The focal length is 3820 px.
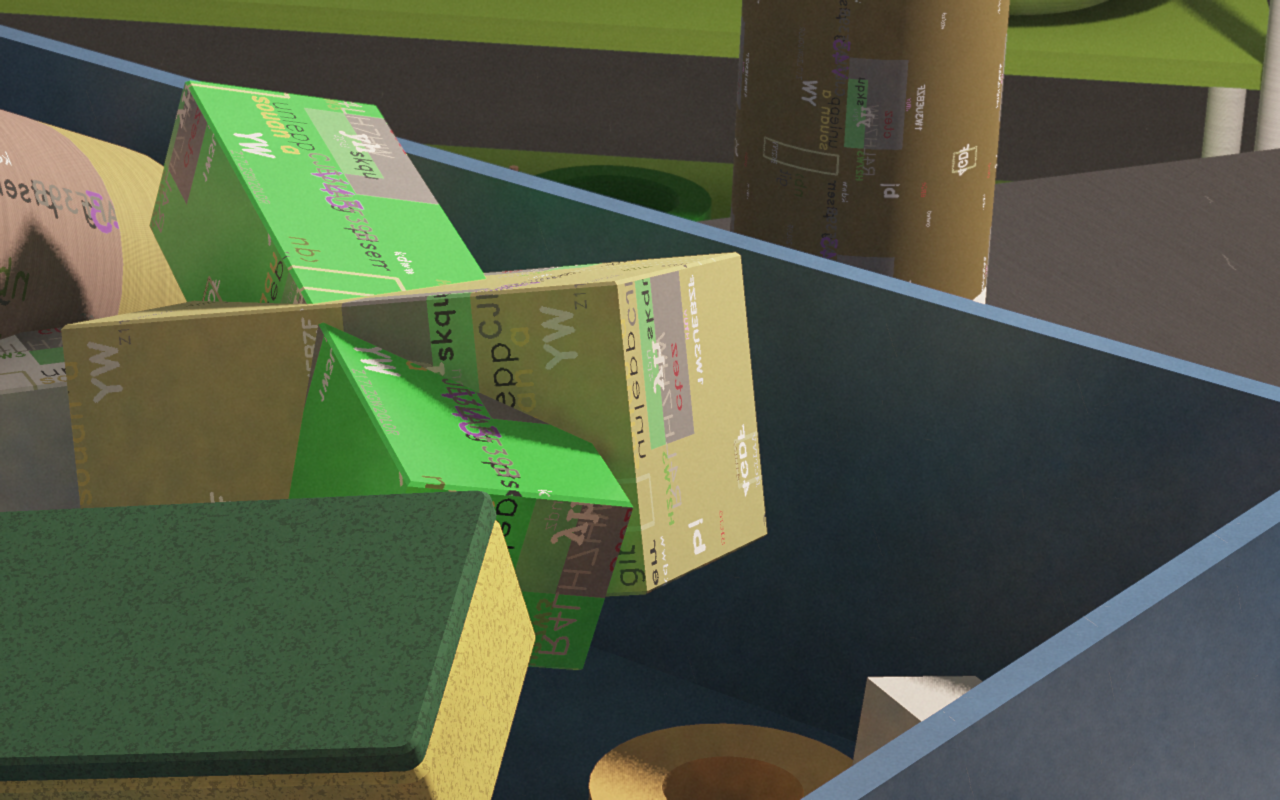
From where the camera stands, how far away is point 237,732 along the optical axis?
668mm

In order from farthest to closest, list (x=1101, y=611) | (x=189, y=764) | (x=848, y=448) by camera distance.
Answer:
1. (x=848, y=448)
2. (x=1101, y=611)
3. (x=189, y=764)

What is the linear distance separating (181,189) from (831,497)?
170 millimetres

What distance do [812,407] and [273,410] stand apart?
15.3 cm

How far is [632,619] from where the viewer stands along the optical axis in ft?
3.13

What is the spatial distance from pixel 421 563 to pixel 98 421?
5.90 inches

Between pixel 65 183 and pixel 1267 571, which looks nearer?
pixel 1267 571

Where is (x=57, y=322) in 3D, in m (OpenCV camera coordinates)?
(-0.139, -0.019, 0.913)

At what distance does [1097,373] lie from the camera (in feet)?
2.79

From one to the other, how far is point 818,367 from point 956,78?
19.3cm

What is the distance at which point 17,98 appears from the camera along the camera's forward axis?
103.5 cm

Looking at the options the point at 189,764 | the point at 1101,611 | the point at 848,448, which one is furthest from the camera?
the point at 848,448

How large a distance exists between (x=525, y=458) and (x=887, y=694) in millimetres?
109

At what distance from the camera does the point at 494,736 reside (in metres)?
0.70

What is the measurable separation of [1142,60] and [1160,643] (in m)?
1.25

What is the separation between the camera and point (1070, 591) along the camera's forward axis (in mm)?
872

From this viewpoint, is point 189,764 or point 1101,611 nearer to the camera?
point 189,764

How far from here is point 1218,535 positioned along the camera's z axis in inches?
29.82

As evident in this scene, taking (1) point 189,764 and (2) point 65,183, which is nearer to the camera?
(1) point 189,764

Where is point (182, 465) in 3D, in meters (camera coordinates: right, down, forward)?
(-0.098, 0.014, 0.813)

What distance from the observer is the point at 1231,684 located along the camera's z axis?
767 millimetres

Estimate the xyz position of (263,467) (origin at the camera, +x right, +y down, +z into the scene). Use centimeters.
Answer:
(-8.0, 1.4, 80.7)

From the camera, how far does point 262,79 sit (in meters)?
3.55
